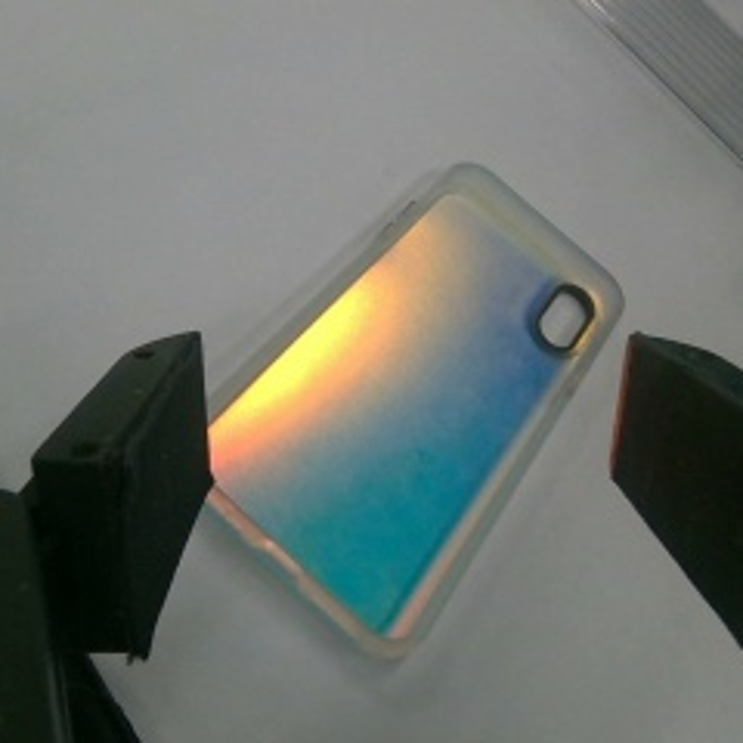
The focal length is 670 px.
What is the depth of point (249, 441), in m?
0.17
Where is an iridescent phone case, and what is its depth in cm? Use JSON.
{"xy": [385, 413], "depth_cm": 18.5}
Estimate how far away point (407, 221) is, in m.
0.22
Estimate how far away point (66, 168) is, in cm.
18.0
